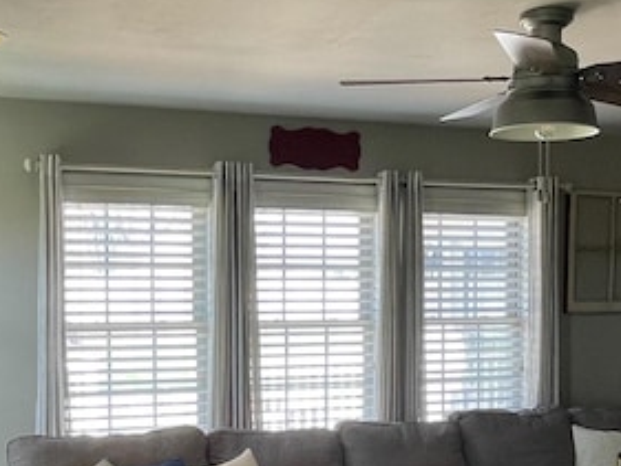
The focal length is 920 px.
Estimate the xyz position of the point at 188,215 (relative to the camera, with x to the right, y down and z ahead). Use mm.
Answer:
(-594, -80, 4542)

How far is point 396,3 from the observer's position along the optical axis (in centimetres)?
294

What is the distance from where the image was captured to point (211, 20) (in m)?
3.13

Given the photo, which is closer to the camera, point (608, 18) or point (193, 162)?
point (608, 18)

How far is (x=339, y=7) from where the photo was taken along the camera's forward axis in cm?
298

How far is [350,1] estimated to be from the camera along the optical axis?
9.57 ft

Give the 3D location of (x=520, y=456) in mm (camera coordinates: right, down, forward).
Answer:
(1040, 1105, 4490)

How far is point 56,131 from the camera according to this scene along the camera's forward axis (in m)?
4.36

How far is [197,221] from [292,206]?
1.64 feet

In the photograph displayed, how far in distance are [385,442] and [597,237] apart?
77.1 inches

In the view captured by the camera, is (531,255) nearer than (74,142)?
No

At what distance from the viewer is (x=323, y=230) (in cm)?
479

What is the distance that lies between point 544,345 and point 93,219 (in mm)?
2528

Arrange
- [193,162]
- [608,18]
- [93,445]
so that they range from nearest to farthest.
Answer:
[608,18]
[93,445]
[193,162]

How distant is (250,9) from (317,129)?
183 centimetres

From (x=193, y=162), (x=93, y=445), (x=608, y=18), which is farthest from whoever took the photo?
(x=193, y=162)

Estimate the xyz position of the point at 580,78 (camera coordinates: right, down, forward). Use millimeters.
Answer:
(822, -465, 2899)

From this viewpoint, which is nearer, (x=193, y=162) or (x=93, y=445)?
(x=93, y=445)

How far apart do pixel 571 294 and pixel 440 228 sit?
0.89m

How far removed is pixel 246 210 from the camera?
14.9 feet

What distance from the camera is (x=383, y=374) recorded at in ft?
15.6

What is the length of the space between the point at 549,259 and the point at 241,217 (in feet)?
5.86

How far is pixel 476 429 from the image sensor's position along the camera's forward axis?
453cm
